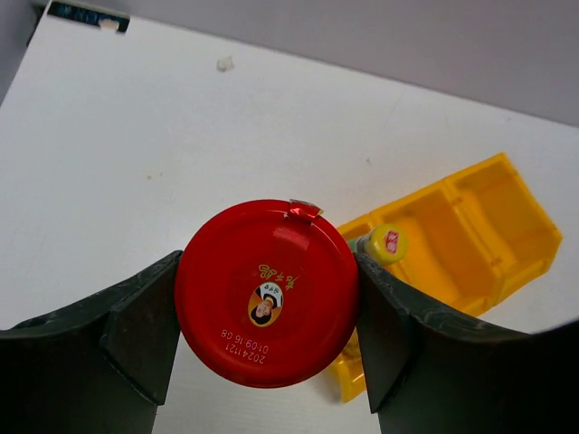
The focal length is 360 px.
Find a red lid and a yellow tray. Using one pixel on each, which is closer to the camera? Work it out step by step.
Red lid: pixel (266, 288), depth ≈ 12.1 cm
Yellow tray: pixel (479, 232), depth ≈ 44.4 cm
Compare the depths: 12.1 < 44.4
Answer: red lid
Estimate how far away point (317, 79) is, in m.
0.572
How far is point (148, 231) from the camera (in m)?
0.440
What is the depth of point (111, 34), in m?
0.521
